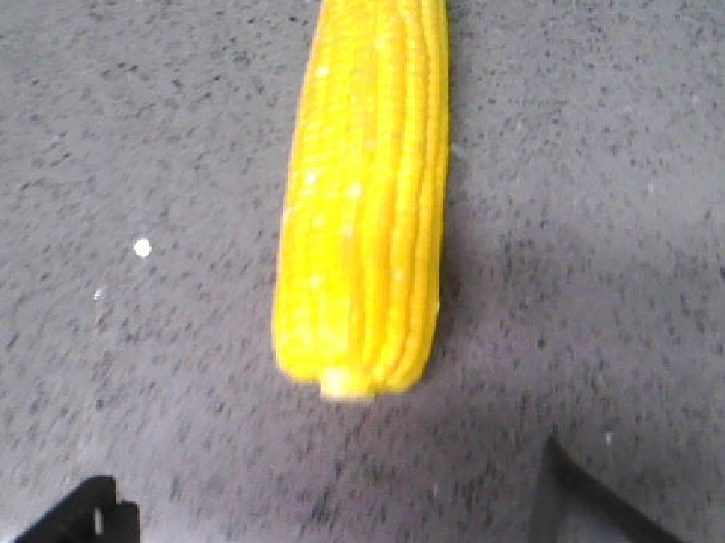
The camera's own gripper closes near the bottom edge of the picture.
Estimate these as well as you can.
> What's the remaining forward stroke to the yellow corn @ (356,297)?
about 10.6 centimeters
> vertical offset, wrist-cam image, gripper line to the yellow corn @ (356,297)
0.2 centimeters up
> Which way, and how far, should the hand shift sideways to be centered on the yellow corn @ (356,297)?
0.8 centimeters to the right
